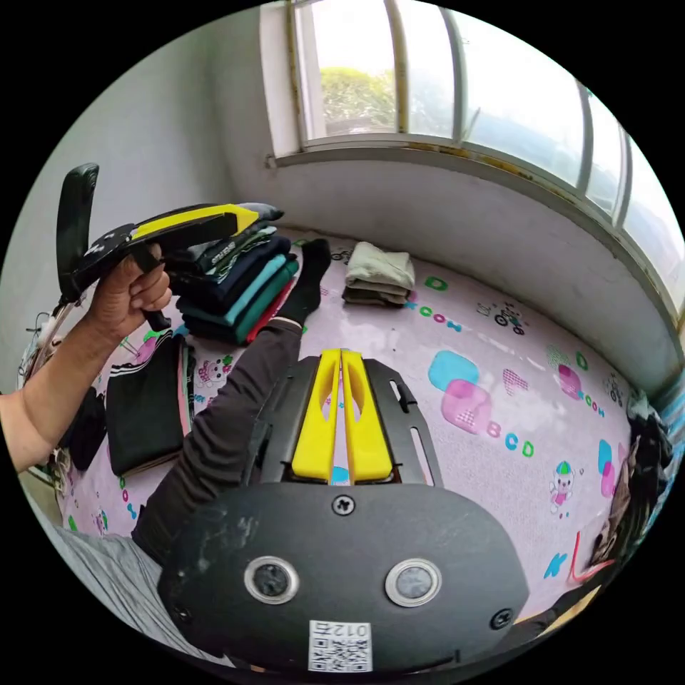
What's the depth of the spot at pixel (311, 507) in this frame, in millimetres? Leave out the unit. Answer: 42
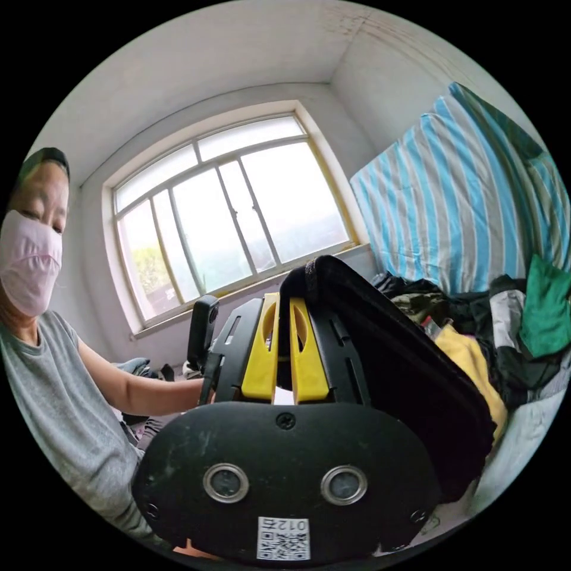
What's the depth of the spot at pixel (402, 190) in this frame, in millimetres? Leave out the unit. Answer: 853
